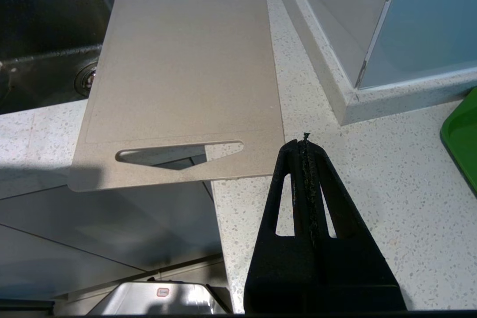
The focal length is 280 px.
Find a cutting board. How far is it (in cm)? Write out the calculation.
Pixel: (183, 92)
Edges: (90, 96), (276, 80)
Span in the image = √((276 - 90)² + (96 - 80)²) = 187 px
True span ≈ 24.8 cm
Depth = focal length · true span / span in the image = 280 · 24.8 / 187 = 37.1 cm
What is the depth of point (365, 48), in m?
0.278
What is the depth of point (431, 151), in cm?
34.0
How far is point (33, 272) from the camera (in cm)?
66.9
